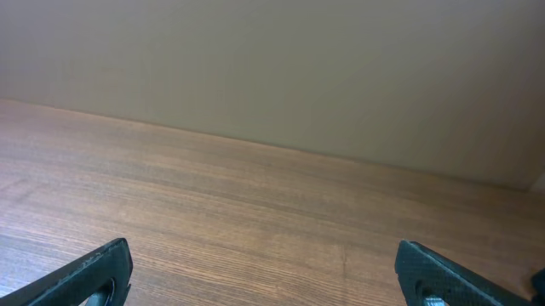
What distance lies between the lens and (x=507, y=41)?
0.472 metres

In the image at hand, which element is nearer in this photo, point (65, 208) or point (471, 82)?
point (65, 208)

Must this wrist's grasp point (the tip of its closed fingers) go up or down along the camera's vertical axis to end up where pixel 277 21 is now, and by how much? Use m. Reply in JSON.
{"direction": "up", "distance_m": 0.279}

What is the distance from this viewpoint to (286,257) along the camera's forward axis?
0.340 m

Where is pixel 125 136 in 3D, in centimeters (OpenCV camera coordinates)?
(-30.5, -3.3, 58.2)

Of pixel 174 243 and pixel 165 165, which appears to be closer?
pixel 174 243

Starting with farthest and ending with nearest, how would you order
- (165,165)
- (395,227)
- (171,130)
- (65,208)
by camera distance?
(171,130)
(165,165)
(395,227)
(65,208)

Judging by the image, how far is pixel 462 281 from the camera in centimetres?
6.6

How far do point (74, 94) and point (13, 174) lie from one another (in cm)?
30.5

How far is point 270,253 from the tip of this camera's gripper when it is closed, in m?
0.264

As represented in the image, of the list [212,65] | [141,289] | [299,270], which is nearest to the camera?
[141,289]

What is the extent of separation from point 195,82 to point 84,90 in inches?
11.12

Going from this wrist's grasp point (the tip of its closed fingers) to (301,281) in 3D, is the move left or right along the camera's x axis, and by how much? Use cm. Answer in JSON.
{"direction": "right", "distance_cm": 3.6}

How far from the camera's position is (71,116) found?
0.642m

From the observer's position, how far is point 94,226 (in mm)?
345

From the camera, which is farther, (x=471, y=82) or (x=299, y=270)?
(x=471, y=82)

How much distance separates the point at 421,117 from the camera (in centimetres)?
55.3

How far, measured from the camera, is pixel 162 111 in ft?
2.099

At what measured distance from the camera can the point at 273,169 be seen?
53.5cm

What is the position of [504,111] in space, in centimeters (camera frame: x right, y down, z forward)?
(44.9, -7.7, 52.4)

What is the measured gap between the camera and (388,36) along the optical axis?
19.60 inches

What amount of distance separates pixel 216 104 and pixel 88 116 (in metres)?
0.319

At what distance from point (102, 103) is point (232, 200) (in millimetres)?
450

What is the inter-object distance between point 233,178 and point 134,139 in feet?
0.803

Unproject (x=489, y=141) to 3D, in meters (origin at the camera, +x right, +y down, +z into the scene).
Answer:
(0.443, -0.021, 0.553)

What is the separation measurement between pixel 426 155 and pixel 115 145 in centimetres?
64.0

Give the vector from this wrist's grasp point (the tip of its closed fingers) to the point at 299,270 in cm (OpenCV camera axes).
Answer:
(3.5, 10.5, 23.0)
